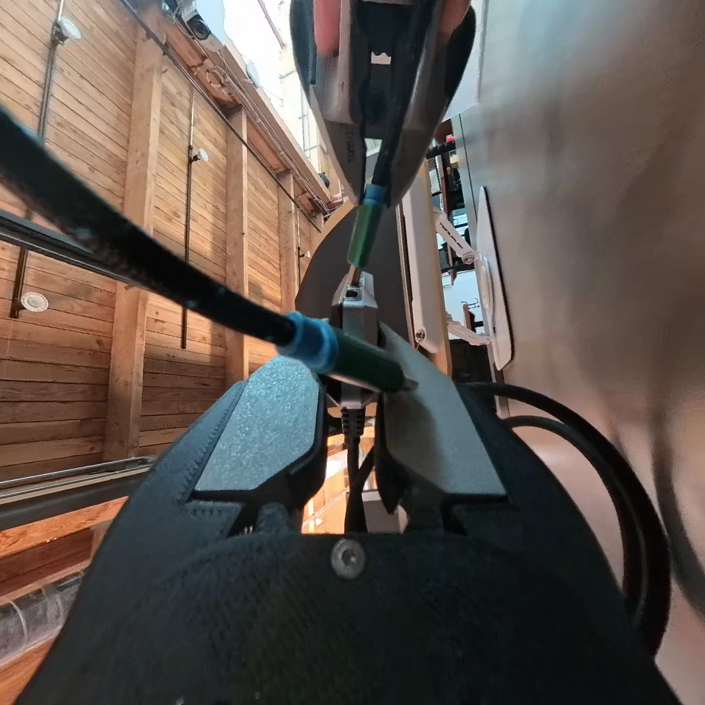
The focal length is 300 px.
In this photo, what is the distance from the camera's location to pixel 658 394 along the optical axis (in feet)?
0.318

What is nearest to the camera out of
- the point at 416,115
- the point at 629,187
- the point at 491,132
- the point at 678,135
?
the point at 678,135

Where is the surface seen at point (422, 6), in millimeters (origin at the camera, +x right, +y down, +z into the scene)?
(24, -120, 102)

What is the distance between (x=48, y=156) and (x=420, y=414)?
8.7cm

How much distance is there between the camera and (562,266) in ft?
0.530

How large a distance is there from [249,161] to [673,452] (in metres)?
5.602

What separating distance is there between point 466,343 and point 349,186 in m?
1.849

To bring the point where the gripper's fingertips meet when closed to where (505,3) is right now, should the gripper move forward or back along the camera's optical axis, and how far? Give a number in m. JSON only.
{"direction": "forward", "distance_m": 0.042}

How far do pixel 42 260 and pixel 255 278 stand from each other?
2.425 meters

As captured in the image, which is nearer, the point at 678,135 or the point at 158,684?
the point at 158,684

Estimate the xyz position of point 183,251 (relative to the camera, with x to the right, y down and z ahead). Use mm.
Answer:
(-1837, -1097, 3220)

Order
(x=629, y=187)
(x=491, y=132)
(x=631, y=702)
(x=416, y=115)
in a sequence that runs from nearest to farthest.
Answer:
1. (x=631, y=702)
2. (x=629, y=187)
3. (x=416, y=115)
4. (x=491, y=132)

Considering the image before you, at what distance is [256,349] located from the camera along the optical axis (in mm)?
4191

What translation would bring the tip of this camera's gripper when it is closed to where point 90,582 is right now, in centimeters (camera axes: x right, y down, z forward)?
(-4.4, 5.3, -10.2)

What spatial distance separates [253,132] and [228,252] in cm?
217.3

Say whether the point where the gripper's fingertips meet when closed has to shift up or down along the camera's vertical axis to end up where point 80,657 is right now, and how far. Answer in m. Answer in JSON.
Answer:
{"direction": "down", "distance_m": 0.058}

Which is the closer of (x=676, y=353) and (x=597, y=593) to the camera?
(x=597, y=593)

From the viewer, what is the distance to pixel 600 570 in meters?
0.052

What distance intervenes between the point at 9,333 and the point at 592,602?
2.874 meters

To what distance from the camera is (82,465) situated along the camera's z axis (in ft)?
7.021

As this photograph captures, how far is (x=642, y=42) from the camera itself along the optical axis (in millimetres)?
83

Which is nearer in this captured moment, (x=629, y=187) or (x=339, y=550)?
(x=339, y=550)

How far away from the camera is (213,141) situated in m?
3.885

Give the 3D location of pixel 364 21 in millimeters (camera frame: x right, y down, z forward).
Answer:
(5, -149, 133)

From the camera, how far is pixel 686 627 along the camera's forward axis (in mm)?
99

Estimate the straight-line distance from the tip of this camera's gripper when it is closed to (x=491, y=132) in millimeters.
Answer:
280

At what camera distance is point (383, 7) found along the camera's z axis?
0.134 meters
